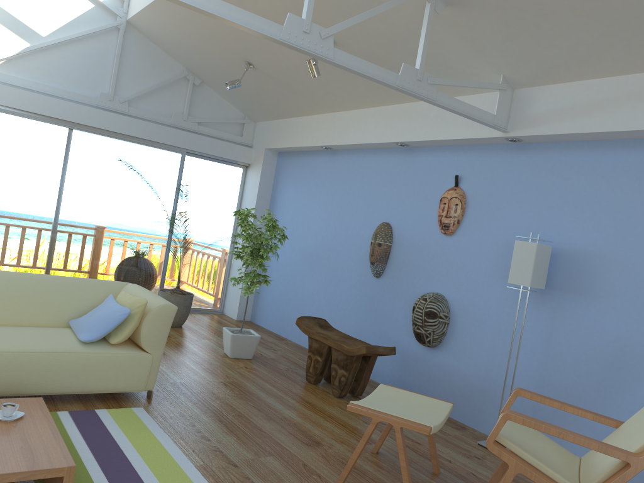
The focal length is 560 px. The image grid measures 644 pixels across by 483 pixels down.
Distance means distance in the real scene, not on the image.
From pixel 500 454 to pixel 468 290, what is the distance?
1994 millimetres

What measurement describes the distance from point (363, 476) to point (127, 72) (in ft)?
17.1

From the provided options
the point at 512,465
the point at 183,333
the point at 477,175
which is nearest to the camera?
the point at 512,465

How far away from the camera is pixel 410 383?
481 cm

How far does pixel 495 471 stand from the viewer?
315 cm

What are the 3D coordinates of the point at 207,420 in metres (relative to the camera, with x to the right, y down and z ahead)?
(-0.72, 1.12, 3.49)

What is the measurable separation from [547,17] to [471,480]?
9.06 ft

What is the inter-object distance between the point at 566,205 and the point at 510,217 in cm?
44

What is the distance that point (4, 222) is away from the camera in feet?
19.0

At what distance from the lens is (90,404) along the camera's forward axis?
3.43 metres

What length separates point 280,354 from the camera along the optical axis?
5601 millimetres

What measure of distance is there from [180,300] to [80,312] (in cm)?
204

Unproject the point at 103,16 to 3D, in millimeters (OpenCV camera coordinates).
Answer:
(-2406, -2475, 6139)

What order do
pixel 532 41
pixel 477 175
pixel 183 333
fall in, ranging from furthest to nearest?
pixel 183 333 → pixel 477 175 → pixel 532 41

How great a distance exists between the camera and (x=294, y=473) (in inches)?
116

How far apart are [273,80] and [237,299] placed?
9.16ft

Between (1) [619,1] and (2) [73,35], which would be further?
(2) [73,35]

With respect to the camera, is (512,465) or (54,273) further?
(54,273)

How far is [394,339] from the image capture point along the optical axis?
16.5ft

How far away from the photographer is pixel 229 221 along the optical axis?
7318mm

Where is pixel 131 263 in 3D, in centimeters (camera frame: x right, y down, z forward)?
(-225, 26, 659)

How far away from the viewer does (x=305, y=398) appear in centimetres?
428

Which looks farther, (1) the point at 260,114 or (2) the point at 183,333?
(1) the point at 260,114
